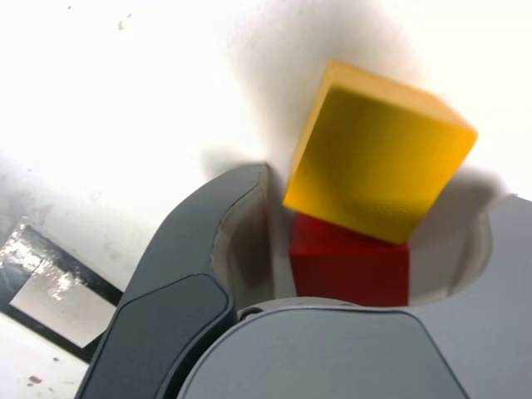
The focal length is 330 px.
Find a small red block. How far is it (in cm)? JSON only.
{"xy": [338, 263], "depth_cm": 11.2}
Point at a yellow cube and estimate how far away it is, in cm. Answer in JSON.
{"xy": [381, 145], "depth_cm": 8.9}
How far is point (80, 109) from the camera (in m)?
0.140
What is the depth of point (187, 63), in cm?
12.3
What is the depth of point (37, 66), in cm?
13.3
